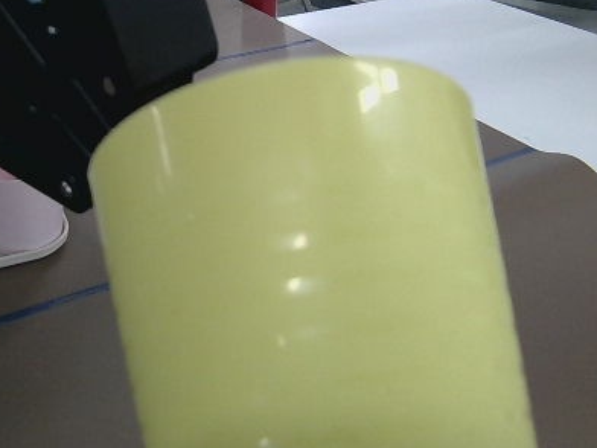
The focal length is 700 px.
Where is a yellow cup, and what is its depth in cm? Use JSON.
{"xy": [294, 212], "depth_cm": 11.0}
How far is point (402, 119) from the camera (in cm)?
11.5
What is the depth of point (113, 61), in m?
0.166
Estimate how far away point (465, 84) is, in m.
1.187
